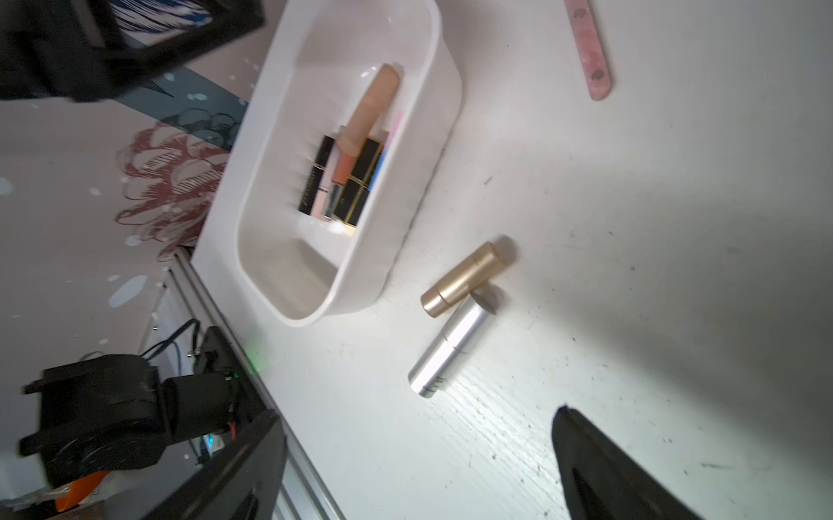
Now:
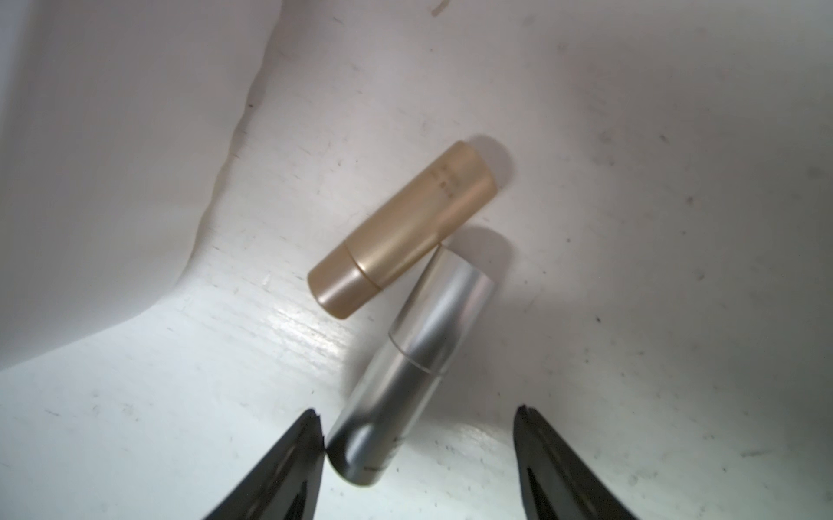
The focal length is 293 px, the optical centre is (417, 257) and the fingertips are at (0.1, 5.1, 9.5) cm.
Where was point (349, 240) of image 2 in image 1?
[438, 283]
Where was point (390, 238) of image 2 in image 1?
[452, 284]
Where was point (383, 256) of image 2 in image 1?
[450, 292]
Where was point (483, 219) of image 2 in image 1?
[497, 280]
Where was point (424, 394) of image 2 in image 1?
[458, 362]
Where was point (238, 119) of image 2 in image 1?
[404, 233]
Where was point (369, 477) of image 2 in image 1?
[426, 393]
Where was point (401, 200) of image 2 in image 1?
[458, 267]
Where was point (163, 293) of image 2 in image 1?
[371, 301]
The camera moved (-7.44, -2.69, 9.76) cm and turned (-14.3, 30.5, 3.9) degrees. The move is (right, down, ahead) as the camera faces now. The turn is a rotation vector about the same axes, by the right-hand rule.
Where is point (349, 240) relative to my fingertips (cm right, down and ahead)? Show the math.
In image 1: (438, 283)
Lens distortion: small
With the camera's turn undone = (438, 283) rotated by (14.3, -30.5, -3.9) degrees = (269, 211)
Parallax in x = 269 - 349 = -80 px
Pixels from centre = 269 - 417 = -148 px
Depth = (focal length * move right - pixels from centre * move ahead) / parallax = (293 * (-7.44) - (-148) * 9.76) / (-80) = (-2179.92 - (-1444.48)) / (-80) = -735.44 / (-80) = 9.2 cm
Right of the camera = (x - centre x) * depth / focal length = (349 - 417) * 9.2 / 293 = -2.1 cm
Down from the camera = (y - centre y) * depth / focal length = (240 - 257) * 9.2 / 293 = -0.5 cm
Offset = (right, down, depth) - fingertips = (-2.1, -0.5, 9.2) - (0.1, 5.1, 9.5) = (-2.2, -5.6, -0.3) cm
Is that point where the fingertips would close? no
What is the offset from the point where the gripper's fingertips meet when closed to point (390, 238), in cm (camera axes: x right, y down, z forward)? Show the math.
In image 1: (452, 284)
Lens distortion: small
With the camera's turn undone = (452, 284) rotated by (14.3, -30.5, -3.9) degrees = (286, 211)
Parallax in x = 286 - 390 = -104 px
Pixels from centre = 286 - 417 = -131 px
Depth = (focal length * move right - pixels from centre * move ahead) / parallax = (293 * (-7.44) - (-131) * 9.76) / (-104) = (-2179.92 - (-1278.56)) / (-104) = -901.36 / (-104) = 8.7 cm
Right of the camera = (x - centre x) * depth / focal length = (390 - 417) * 8.7 / 293 = -0.8 cm
Down from the camera = (y - centre y) * depth / focal length = (238 - 257) * 8.7 / 293 = -0.6 cm
Offset = (right, down, depth) - fingertips = (-0.8, -0.6, 8.7) - (0.1, 5.1, 9.5) = (-0.9, -5.7, -0.8) cm
Is that point where the fingertips would close? no
